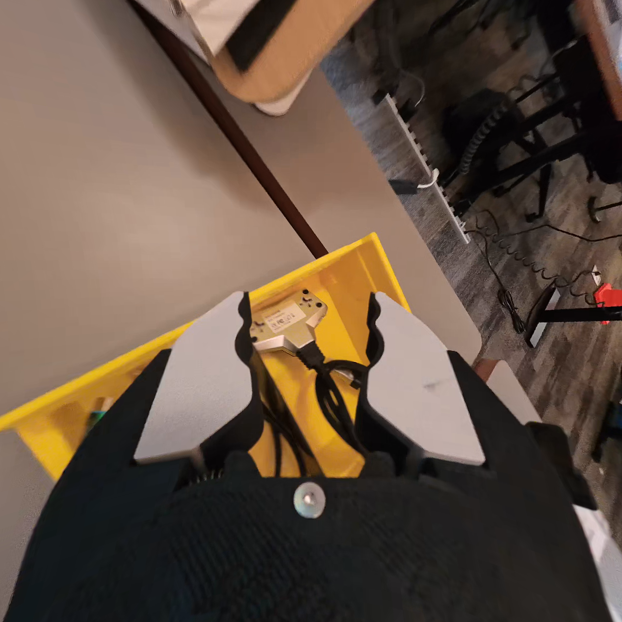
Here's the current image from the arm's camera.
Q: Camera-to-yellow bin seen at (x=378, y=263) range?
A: Roughly 25.7 centimetres
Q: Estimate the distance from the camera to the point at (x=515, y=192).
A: Roughly 188.9 centimetres
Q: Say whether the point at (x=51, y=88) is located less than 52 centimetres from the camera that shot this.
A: Yes
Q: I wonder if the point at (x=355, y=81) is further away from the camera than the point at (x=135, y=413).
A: Yes
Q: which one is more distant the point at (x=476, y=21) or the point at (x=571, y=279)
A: The point at (x=571, y=279)
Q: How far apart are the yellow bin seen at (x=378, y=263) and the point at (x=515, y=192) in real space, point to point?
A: Roughly 225.9 centimetres
